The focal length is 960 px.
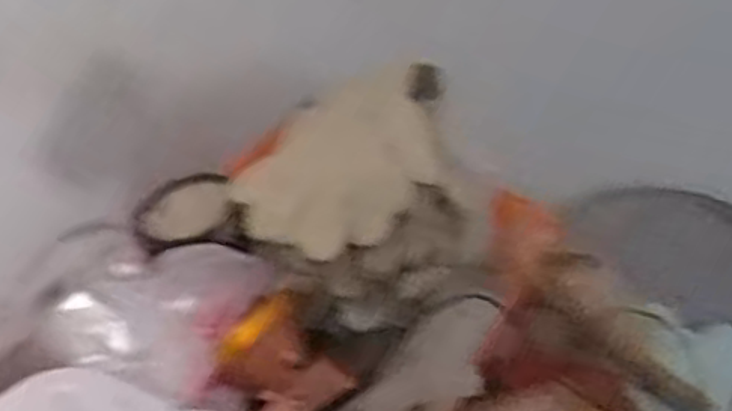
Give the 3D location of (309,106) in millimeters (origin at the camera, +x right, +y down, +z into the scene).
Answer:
(-47, -83, 812)

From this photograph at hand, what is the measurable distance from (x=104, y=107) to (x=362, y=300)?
0.290 meters

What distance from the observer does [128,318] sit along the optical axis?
2.115 ft

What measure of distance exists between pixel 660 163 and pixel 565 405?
600 mm

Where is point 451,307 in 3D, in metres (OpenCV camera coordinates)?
(0.061, 0.073, 0.686)

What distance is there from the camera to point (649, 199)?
4.472 ft

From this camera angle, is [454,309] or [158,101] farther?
[158,101]

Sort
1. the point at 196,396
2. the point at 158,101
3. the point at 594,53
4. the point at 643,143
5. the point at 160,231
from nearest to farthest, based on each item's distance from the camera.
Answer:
the point at 196,396 < the point at 160,231 < the point at 158,101 < the point at 594,53 < the point at 643,143

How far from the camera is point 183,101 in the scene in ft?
2.773

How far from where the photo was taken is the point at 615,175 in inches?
51.78

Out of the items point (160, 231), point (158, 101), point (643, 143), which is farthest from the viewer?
point (643, 143)

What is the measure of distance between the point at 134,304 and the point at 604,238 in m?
0.935

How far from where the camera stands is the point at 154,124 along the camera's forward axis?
0.841 m

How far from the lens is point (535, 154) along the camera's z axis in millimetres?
1272

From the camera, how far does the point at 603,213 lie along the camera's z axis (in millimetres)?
1382

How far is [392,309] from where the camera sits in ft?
2.240

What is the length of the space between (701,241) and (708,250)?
2.7cm

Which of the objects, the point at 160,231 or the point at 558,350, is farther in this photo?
the point at 558,350

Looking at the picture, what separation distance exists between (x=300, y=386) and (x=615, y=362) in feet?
1.272

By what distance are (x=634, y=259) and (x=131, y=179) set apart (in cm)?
87.1

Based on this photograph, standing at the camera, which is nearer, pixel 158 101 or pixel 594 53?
pixel 158 101

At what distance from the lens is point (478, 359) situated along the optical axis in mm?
661

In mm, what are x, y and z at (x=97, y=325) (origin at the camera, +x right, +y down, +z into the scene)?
(-179, 80, 640)
